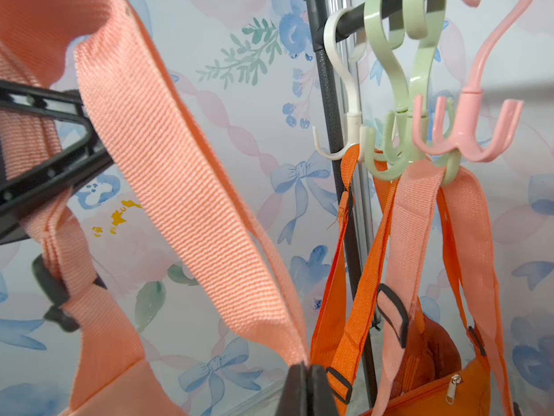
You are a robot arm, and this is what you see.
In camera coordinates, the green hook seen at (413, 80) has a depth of 201 millimeters.
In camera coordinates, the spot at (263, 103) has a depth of 554 millimeters.
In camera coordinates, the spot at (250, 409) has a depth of 600 millimeters.
